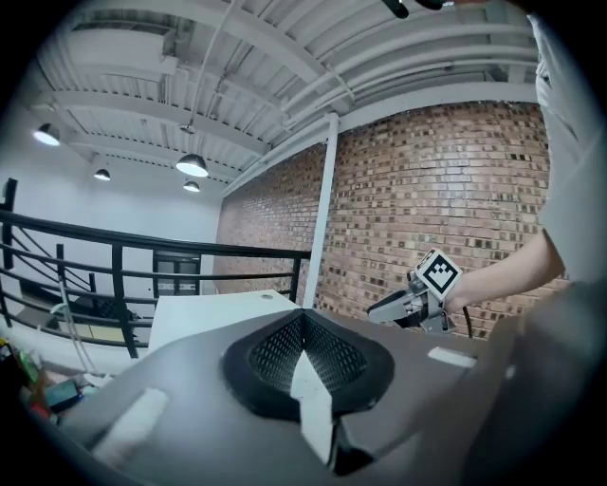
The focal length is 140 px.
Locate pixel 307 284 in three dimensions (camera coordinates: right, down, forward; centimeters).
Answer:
(4.9, 41.9, 130.7)

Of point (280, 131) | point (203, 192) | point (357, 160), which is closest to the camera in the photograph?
point (357, 160)

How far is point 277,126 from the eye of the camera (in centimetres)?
219.1

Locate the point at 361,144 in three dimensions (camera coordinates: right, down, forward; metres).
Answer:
(0.598, -0.959, 1.231)

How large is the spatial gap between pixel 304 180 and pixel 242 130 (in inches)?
75.71

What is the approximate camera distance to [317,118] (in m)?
1.663

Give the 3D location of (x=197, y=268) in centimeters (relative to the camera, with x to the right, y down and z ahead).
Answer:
(-457.0, 124.7, 538.5)

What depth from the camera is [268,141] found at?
8.801 ft

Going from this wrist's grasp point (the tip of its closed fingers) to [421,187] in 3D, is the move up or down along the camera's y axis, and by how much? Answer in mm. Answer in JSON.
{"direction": "up", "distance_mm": 437}

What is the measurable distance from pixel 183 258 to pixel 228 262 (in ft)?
9.898

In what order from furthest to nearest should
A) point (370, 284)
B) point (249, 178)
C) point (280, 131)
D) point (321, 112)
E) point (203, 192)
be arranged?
point (203, 192) → point (249, 178) → point (280, 131) → point (321, 112) → point (370, 284)

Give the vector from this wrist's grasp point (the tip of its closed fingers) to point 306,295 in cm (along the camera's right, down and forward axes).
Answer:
(3.3, 47.7, 119.0)

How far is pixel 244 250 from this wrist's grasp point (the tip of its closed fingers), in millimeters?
1048

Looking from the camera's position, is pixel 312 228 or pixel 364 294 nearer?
pixel 364 294

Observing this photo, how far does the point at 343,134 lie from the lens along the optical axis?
1408mm

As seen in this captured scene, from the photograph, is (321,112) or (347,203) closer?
(347,203)

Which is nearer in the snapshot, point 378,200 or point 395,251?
point 395,251

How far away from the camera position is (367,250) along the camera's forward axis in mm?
1119

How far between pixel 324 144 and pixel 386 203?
114.5 cm

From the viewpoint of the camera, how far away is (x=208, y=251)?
0.882 m

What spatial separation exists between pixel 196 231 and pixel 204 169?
4292 millimetres

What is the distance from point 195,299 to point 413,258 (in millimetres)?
1322

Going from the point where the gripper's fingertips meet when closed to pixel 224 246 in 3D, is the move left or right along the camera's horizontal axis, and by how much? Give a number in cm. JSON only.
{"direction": "left", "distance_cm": 57.5}

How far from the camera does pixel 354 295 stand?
114.7 centimetres

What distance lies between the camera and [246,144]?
243.0cm

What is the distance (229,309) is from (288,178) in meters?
1.981

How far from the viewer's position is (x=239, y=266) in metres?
3.134
